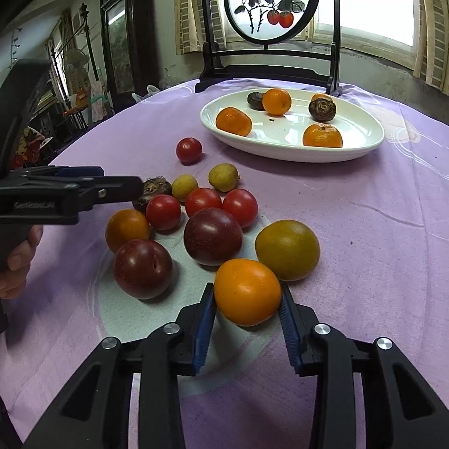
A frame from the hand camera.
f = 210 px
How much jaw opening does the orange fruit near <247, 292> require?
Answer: Probably around 3.5cm.
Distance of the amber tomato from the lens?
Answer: The amber tomato sits about 13.8cm away.
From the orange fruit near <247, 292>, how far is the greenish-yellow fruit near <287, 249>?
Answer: About 3.6cm.
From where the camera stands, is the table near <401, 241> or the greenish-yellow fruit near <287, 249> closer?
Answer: the greenish-yellow fruit
